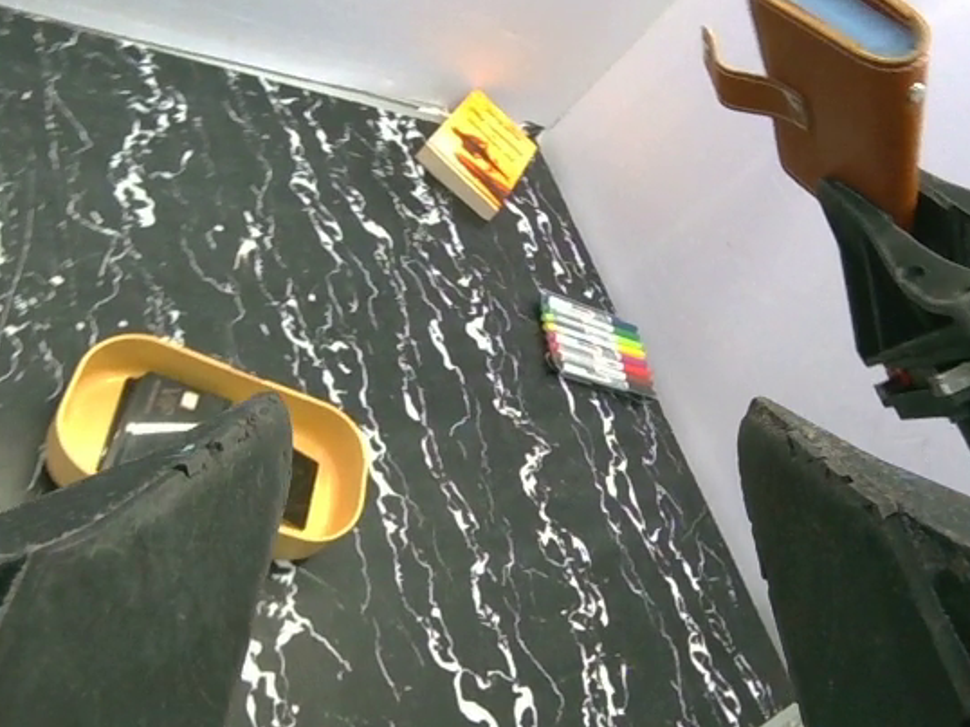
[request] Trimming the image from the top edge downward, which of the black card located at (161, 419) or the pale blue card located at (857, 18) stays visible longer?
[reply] the black card
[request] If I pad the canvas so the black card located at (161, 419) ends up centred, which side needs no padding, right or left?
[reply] right
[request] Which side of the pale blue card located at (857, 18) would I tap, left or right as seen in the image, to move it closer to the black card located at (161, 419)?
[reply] right
